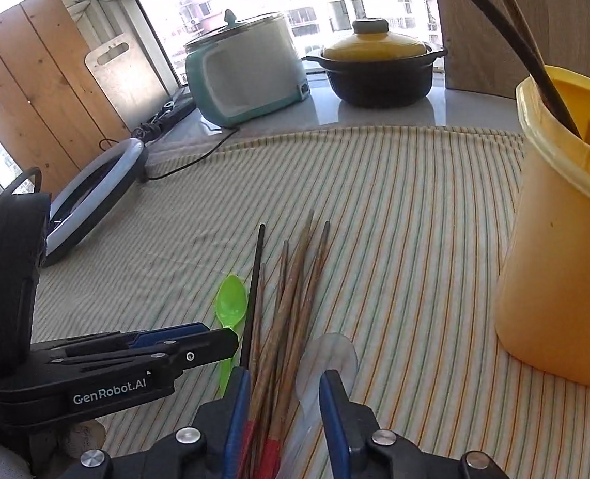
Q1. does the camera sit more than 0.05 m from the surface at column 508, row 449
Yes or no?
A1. Yes.

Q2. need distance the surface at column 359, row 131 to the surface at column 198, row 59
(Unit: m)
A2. Best guess: 0.232 m.

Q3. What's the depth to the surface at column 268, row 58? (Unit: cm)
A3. The surface at column 268, row 58 sits about 40.1 cm away.

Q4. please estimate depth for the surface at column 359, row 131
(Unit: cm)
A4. Close to 34.5 cm.

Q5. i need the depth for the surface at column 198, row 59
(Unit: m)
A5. About 0.363 m.

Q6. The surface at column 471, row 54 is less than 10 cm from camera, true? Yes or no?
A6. No.

